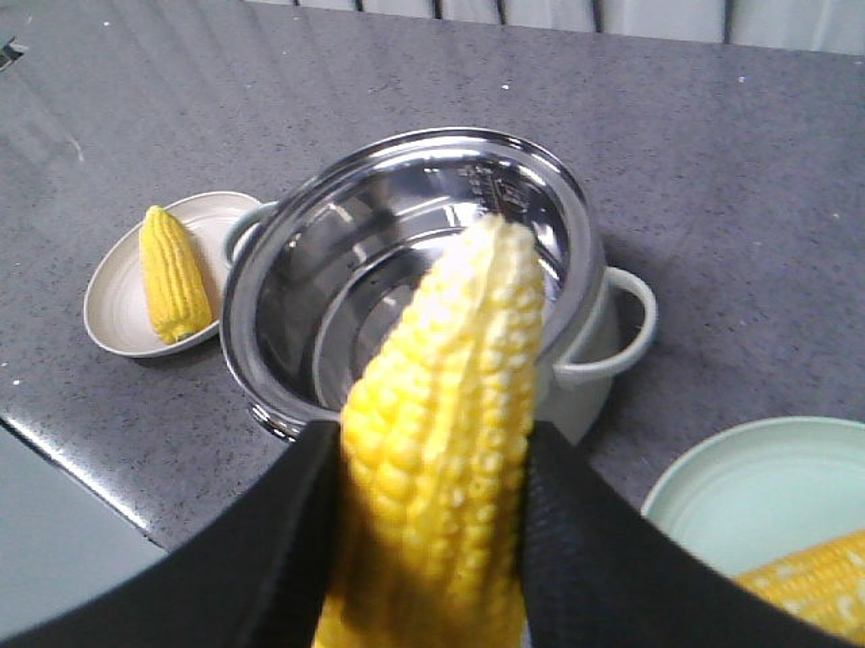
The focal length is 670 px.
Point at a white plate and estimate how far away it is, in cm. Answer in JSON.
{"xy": [115, 304], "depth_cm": 64.3}
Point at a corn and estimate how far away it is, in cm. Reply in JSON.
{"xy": [439, 408], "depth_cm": 10.0}
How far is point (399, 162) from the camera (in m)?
0.467
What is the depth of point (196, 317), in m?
0.570
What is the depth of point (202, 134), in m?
0.790
